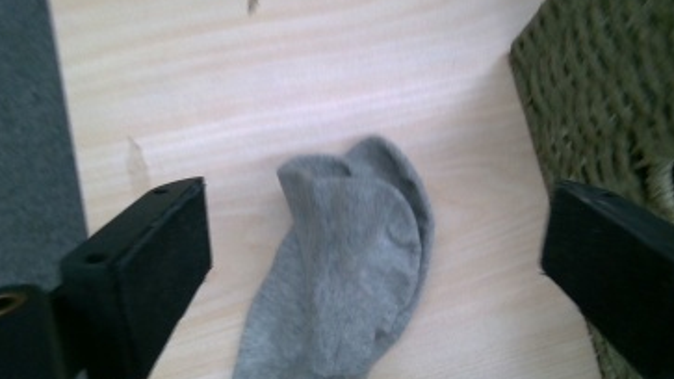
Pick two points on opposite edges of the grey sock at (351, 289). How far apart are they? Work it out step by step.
Actual size: about 7.7 cm
Edges: (270, 271), (415, 304)
Apparent size = sqrt((415 - 270)^2 + (304 - 271)^2) = 149 px
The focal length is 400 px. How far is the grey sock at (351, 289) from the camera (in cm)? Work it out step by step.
Depth = focal length * actual size / apparent size = 400 * 7.7 / 149 = 20.7 cm
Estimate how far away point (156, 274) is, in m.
0.074
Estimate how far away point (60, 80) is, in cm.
88.8
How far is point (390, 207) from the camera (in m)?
0.215
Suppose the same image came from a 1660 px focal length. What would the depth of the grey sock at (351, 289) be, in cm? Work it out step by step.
Depth = focal length * actual size / apparent size = 1660 * 7.7 / 149 = 85.8 cm
